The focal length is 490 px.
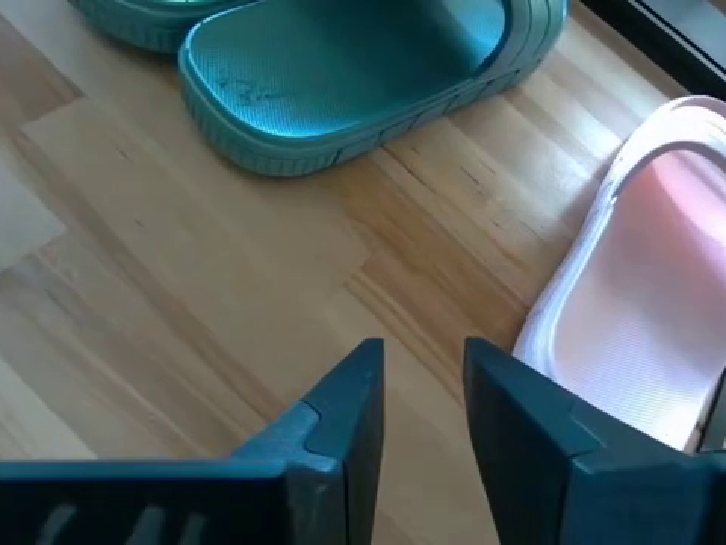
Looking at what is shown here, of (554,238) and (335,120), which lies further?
(554,238)

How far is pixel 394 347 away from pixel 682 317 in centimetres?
14.4

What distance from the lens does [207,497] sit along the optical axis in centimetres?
3.6

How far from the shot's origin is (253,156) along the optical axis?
20.9 centimetres

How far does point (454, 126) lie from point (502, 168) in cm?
3.6

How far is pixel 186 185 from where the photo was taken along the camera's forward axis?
21.3 cm

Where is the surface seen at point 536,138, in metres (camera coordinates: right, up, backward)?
(0.102, 0.079, -0.284)

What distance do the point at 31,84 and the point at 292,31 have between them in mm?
115

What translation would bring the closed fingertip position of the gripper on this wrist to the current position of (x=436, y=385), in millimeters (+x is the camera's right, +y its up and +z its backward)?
(15, -28, -94)

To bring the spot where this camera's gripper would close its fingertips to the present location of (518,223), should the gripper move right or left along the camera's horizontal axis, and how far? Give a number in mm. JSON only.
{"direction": "right", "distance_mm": 65}

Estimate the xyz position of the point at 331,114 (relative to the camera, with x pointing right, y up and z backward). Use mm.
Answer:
(-13, 69, -216)

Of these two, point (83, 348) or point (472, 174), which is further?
point (472, 174)

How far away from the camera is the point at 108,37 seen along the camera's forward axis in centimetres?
23.5

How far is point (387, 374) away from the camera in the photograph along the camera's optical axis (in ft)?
0.655

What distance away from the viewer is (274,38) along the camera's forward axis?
0.226 meters

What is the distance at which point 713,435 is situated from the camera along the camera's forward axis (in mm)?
227

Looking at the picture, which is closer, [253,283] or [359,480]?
[359,480]

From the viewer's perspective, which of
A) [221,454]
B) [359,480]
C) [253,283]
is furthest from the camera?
[253,283]

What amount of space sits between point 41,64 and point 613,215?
0.925 feet

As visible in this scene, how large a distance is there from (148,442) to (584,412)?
149 millimetres

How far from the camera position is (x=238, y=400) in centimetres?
18.1

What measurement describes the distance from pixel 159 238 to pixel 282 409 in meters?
0.084

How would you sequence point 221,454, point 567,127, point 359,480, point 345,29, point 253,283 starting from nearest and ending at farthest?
point 359,480, point 221,454, point 253,283, point 345,29, point 567,127

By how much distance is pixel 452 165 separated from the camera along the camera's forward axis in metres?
0.257

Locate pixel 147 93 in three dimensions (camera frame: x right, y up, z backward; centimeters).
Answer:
(-9.8, 8.2, -22.7)

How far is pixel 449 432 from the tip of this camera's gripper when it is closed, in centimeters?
10.0

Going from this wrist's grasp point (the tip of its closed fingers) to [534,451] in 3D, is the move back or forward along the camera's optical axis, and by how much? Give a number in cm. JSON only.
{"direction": "back", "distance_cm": 4.2}
